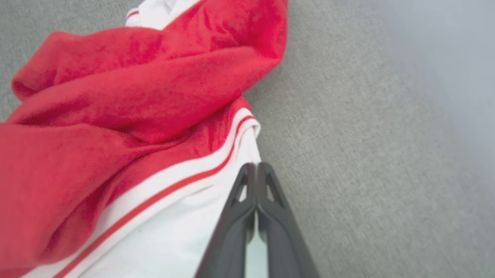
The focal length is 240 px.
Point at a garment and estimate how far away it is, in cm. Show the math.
Pixel: (120, 139)
Edges: (54, 32), (172, 204)
Size in the image = sqrt((172 - 54)^2 + (204 - 32)^2) = 209 px
Actual size ≈ 10.4 cm
Distance from the camera = focal length * actual size / size in the image = 240 * 10.4 / 209 = 11.9 cm
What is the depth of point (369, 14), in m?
0.236
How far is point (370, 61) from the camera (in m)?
0.218
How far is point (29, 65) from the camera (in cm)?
11.6
